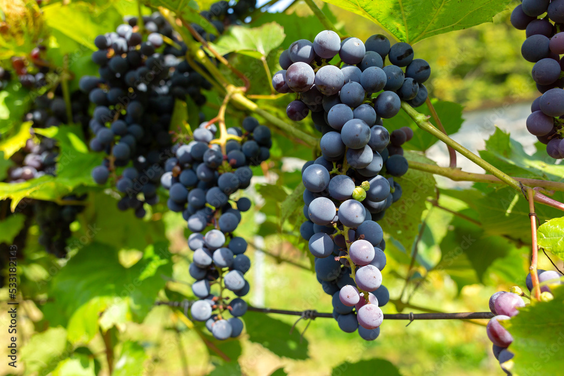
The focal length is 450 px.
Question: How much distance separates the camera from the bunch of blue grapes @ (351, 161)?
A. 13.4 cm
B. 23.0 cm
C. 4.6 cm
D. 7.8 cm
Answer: B

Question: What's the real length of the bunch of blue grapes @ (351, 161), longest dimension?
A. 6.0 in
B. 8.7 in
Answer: A

